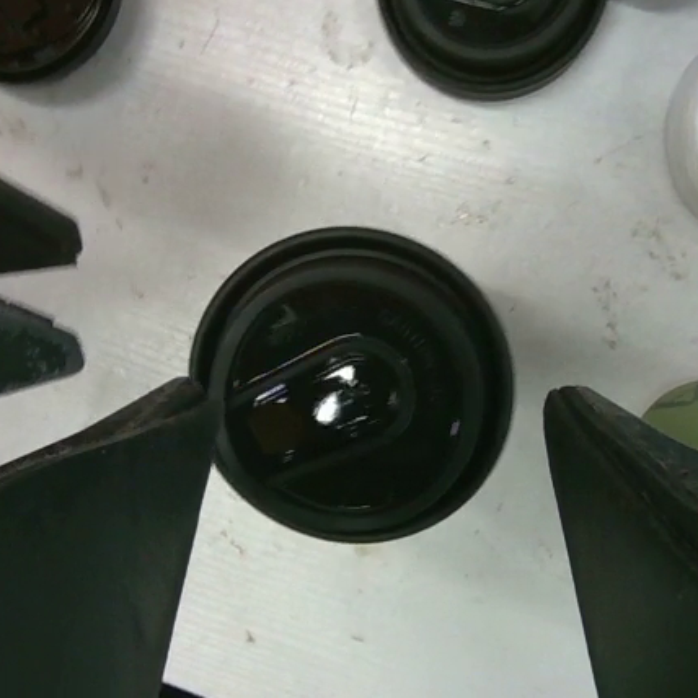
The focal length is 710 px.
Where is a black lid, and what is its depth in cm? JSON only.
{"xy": [351, 359], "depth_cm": 17.9}
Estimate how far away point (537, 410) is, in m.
0.301
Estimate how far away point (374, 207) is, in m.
0.298
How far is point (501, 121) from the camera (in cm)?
28.9
